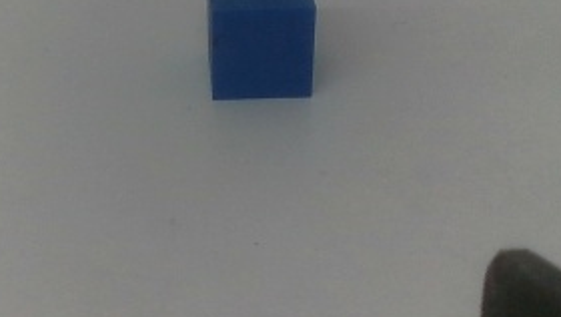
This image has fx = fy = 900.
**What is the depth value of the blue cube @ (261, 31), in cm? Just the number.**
42.9

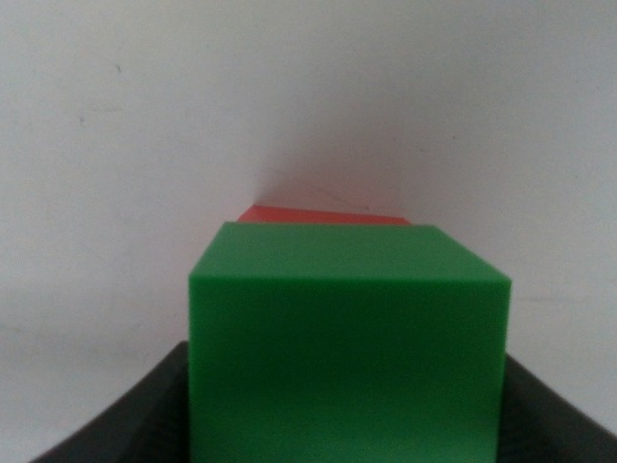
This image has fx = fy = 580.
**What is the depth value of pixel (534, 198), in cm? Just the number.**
18.3

